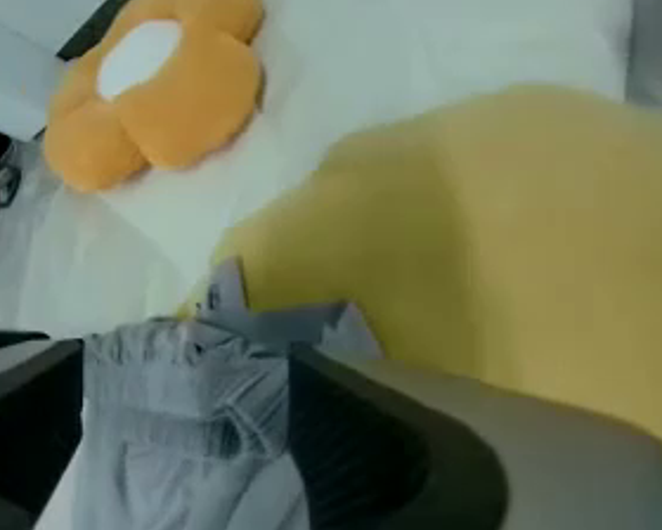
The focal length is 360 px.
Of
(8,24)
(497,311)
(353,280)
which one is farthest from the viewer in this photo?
(8,24)

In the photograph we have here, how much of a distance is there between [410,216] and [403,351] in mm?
61

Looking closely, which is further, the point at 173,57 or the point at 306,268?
the point at 173,57

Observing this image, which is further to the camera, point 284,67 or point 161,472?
point 284,67

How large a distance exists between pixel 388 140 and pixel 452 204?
0.056 m

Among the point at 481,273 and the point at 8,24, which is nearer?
the point at 481,273

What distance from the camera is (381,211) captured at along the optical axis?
19.1 centimetres

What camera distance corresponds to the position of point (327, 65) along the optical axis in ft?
0.872

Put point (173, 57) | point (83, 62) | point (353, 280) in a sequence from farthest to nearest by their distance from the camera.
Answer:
point (83, 62), point (173, 57), point (353, 280)

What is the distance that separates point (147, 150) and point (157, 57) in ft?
0.356

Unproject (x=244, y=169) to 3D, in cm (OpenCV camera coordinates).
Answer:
(-6.9, -7.9, 28.7)

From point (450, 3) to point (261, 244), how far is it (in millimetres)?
215

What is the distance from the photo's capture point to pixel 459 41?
0.221m

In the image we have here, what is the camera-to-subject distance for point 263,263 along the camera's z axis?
22.4 cm

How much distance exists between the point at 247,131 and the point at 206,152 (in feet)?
0.134

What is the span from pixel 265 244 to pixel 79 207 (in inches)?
10.38

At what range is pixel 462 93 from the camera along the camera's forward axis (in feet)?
0.720

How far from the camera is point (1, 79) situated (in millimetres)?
719

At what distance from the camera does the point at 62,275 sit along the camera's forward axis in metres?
0.304

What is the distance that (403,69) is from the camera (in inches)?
9.36

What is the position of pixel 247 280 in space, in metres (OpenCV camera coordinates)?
(-0.051, 0.011, 0.223)

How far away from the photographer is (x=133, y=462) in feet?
0.672

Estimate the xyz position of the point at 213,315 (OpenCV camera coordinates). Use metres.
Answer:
(-0.065, 0.031, 0.204)
